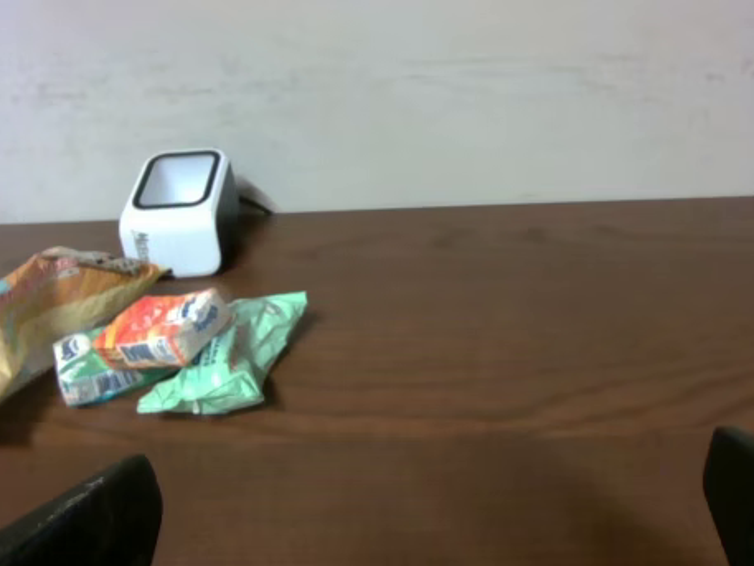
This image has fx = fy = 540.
| the white barcode scanner offset left or right (m) | left: 0.212 |
| fingertip plane to the white barcode scanner (m) | 0.378 |
